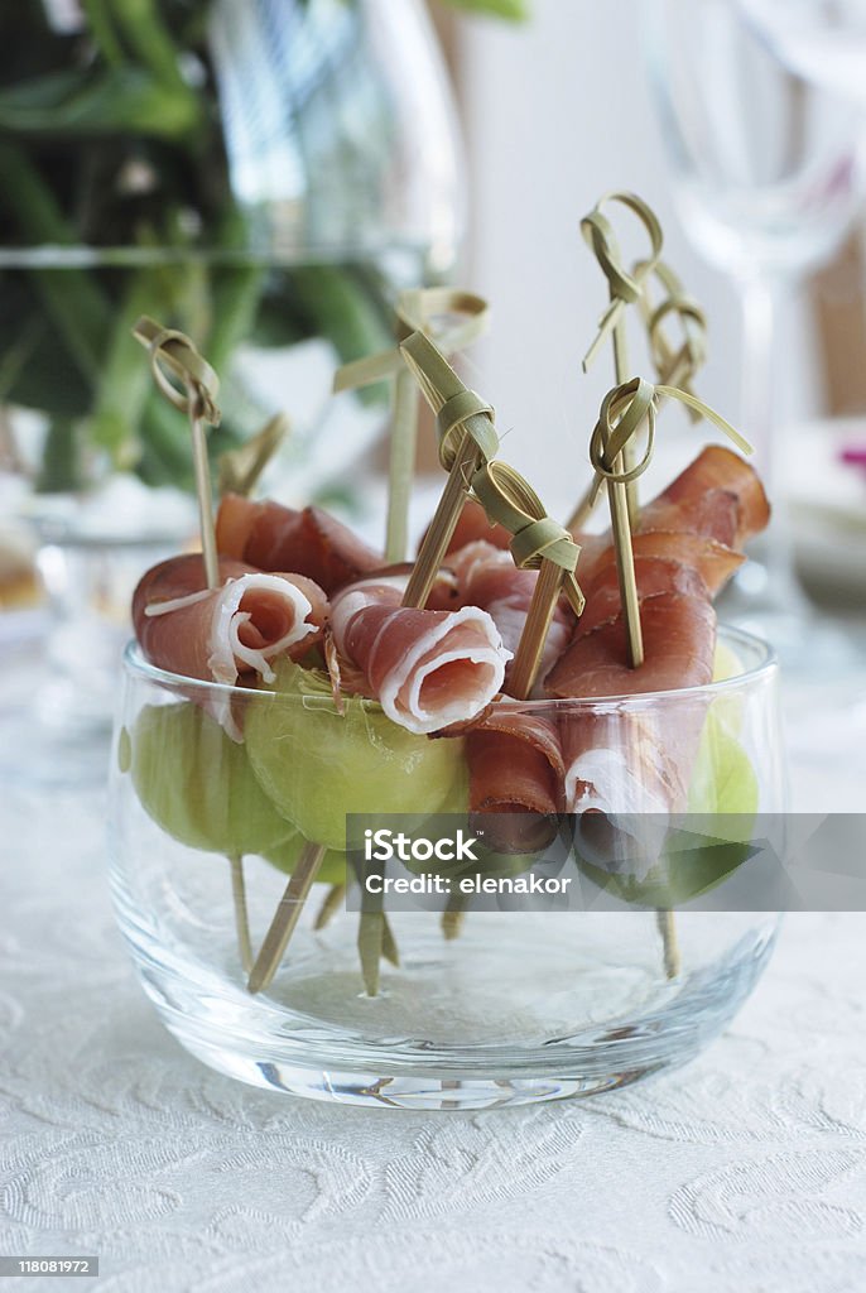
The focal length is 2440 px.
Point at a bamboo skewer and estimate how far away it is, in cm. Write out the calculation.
Position in the image: (200, 414)
Endpoints: (173, 331), (251, 962)
Size in pixels = √((251 − 173)² + (962 − 331)²) = 636 px
Physical size ≈ 10.3 cm
Depth = focal length × physical size ÷ size in pixels = 2440 × 10.3 ÷ 636 = 39.5 cm
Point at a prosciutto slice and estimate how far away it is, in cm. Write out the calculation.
Position in the image: (634, 741)
Endpoints: (605, 865), (688, 573)
Size in pixels = √((688 − 605)² + (865 − 573)²) = 304 px
Physical size ≈ 4.5 cm
Depth = focal length × physical size ÷ size in pixels = 2440 × 4.5 ÷ 304 = 36.1 cm
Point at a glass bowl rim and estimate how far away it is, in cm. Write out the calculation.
Position in the image: (516, 706)
Endpoints: (128, 676), (774, 669)
Size in pixels = √((774 − 128)² + (676 − 669)²) = 646 px
Physical size ≈ 10.0 cm
Depth = focal length × physical size ÷ size in pixels = 2440 × 10.0 ÷ 646 = 37.8 cm
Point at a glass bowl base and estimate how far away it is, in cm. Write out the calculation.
Position in the image: (452, 1061)
Endpoints: (178, 1039), (721, 1029)
Size in pixels = √((721 − 178)² + (1039 − 1029)²) = 543 px
Physical size ≈ 8.4 cm
Depth = focal length × physical size ÷ size in pixels = 2440 × 8.4 ÷ 543 = 37.7 cm
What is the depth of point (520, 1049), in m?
0.37
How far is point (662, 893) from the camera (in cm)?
37.0
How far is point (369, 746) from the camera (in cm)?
35.7
